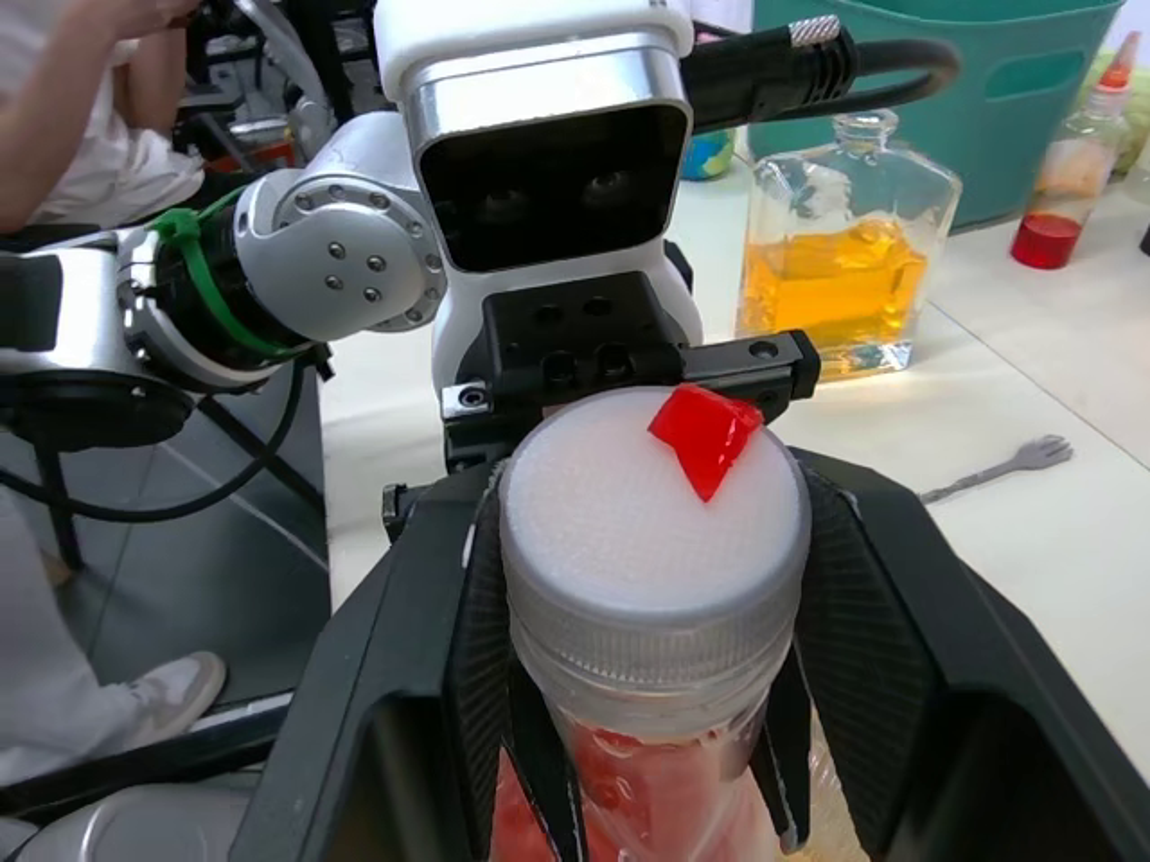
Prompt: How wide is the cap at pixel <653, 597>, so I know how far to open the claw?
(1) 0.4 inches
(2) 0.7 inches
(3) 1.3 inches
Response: 3

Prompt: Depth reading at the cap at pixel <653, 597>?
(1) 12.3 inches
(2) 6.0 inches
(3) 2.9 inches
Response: 3

